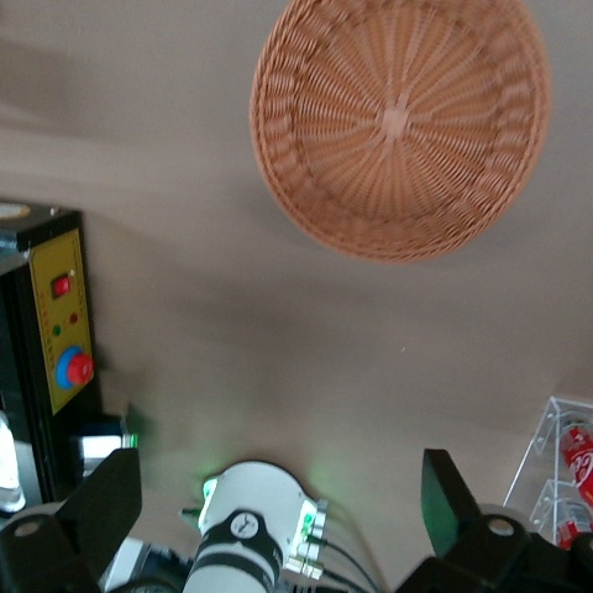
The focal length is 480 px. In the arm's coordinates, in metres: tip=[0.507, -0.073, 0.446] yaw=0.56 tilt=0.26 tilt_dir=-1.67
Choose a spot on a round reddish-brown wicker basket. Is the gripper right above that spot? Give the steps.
Round reddish-brown wicker basket: at (400, 110)
Where the gripper would land: (365, 217)
Offset right in the image: about 0.035 m
Offset up in the image: about 0.115 m
Image right, in the arm's axes = (cos(yaw), sin(yaw)) = (cos(0.56), sin(0.56)) = (0.847, 0.531)
Image up, in the arm's axes = (-sin(yaw), cos(yaw)) = (-0.531, 0.847)
Move = offset right * image right + offset up * image up = 0.035 * (0.847, 0.531) + 0.115 * (-0.531, 0.847) = (-0.031, 0.116) m
Goal = tip + move = (0.507, -0.073) + (-0.031, 0.116) = (0.476, 0.043) m
Length of the move = sqrt((-0.031)^2 + 0.116^2) = 0.120 m
Lined up (within 0.02 m)? 0.120 >= 0.02, so no
